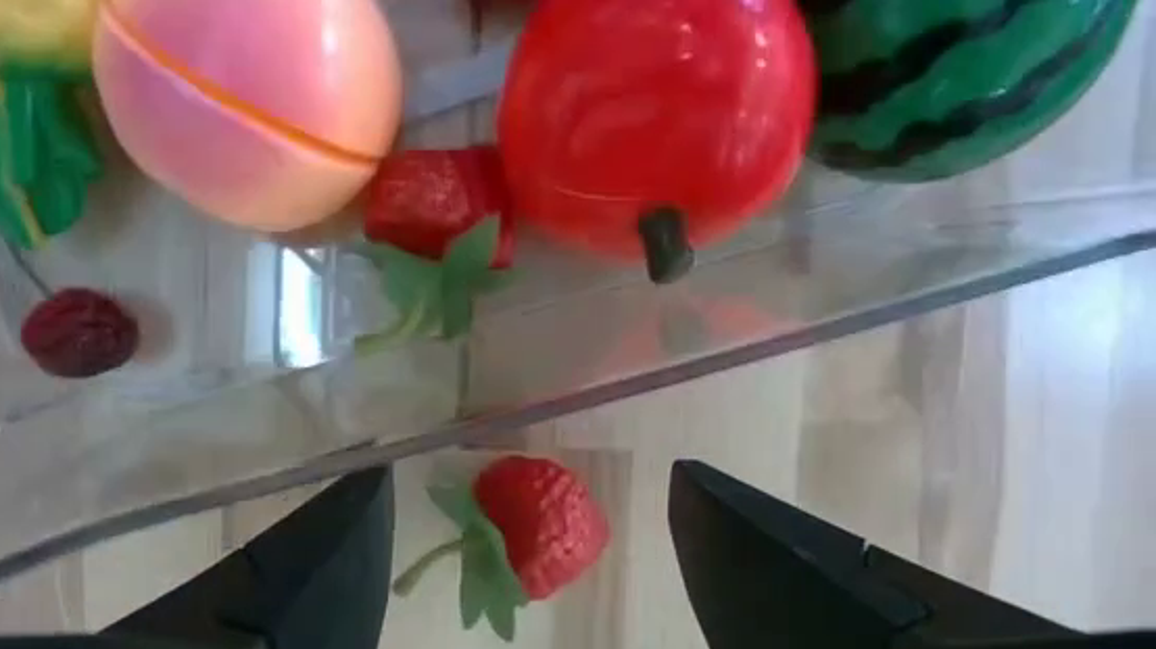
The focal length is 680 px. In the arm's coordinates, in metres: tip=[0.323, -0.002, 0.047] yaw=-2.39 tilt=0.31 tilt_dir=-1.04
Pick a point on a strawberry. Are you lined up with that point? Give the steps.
Strawberry: pixel (533, 529)
Where the gripper would land: (512, 436)
Error right in the picture: about 0.002 m
Error up in the picture: about -0.015 m
Picture right, in the arm's axes = (cos(yaw), sin(yaw)) = (cos(-2.39), sin(-2.39)) = (-0.731, -0.683)
Picture up, in the arm's axes = (-sin(yaw), cos(yaw)) = (0.683, -0.731)
Move = error right * picture right + error up * picture up = 0.002 * (-0.731, -0.683) + (-0.015) * (0.683, -0.731) = (-0.012, 0.010) m
New position = tip + move = (0.323, -0.002) + (-0.012, 0.010) = (0.311, 0.008) m
Distance to move = sqrt((-0.012)^2 + 0.010^2) = 0.016 m
Lined up (within 0.02 m)? 0.016 < 0.02, so yes
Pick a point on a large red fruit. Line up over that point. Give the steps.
Large red fruit: pixel (658, 109)
Where the gripper would land: (512, 436)
Error right in the picture: about 0.017 m
Error up in the picture: about 0.061 m
Picture right, in the arm's axes = (cos(yaw), sin(yaw)) = (cos(-2.39), sin(-2.39)) = (-0.731, -0.683)
Picture up, in the arm's axes = (-sin(yaw), cos(yaw)) = (0.683, -0.731)
Move = error right * picture right + error up * picture up = 0.017 * (-0.731, -0.683) + 0.061 * (0.683, -0.731) = (0.029, -0.056) m
New position = tip + move = (0.323, -0.002) + (0.029, -0.056) = (0.352, -0.058) m
Distance to move = sqrt(0.029^2 + (-0.056)^2) = 0.063 m
Lined up before the move (within 0.02 m)? 0.063 >= 0.02, so no
